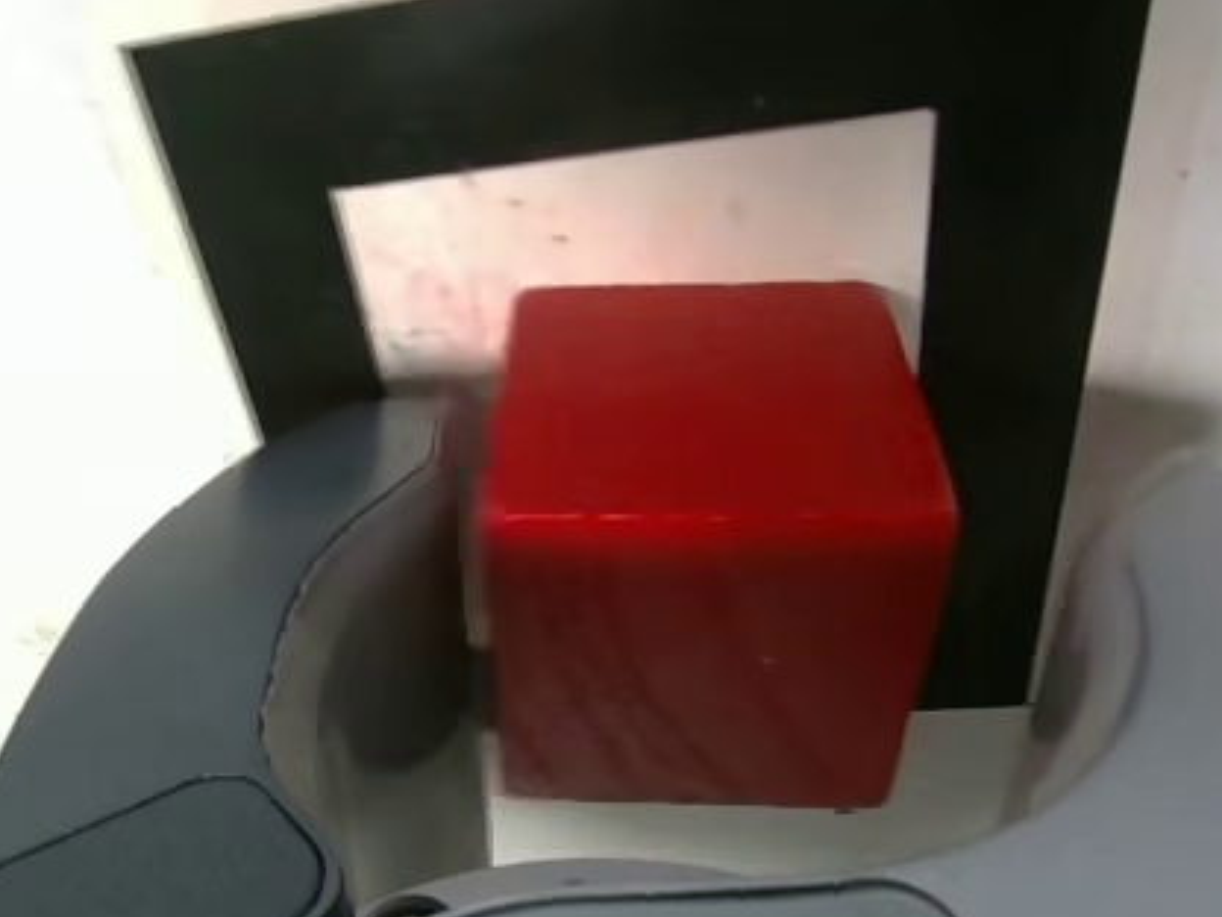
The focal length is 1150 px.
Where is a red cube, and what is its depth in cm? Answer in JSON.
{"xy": [709, 530], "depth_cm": 9.6}
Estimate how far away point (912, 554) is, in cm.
9.4
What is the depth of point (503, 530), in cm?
9.8
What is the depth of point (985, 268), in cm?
12.1
